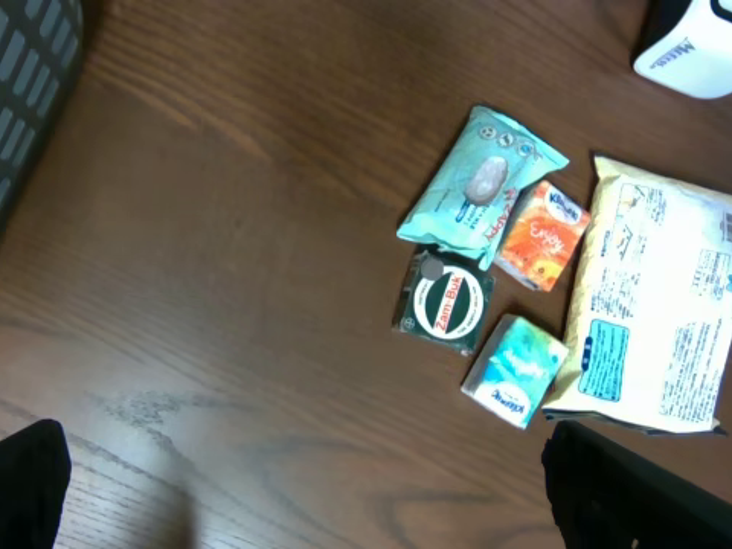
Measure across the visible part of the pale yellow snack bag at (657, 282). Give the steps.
Real size ≈ 19.4 cm
Edges: (628, 424), (679, 181)
Apparent size = √((679 - 628)² + (424 - 181)²) = 248 px
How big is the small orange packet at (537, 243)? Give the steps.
Real size ≈ 7.5 cm
Edges: (518, 279), (563, 194)
Apparent size = √((563 - 518)² + (279 - 194)²) = 96 px
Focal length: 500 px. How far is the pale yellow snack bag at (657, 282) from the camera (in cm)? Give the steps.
Distance from the camera = focal length × real size / apparent size = 500 × 19.4 / 248 = 39.1 cm
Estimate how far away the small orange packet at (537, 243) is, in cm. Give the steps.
Distance from the camera = focal length × real size / apparent size = 500 × 7.5 / 96 = 39.1 cm
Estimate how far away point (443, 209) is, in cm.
37.5
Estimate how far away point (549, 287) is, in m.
0.385
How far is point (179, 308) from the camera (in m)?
0.379
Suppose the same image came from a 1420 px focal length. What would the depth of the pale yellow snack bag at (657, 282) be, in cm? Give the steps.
Distance from the camera = focal length × real size / apparent size = 1420 × 19.4 / 248 = 111.1 cm
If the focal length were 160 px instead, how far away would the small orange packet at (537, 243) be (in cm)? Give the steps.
Distance from the camera = focal length × real size / apparent size = 160 × 7.5 / 96 = 12.5 cm
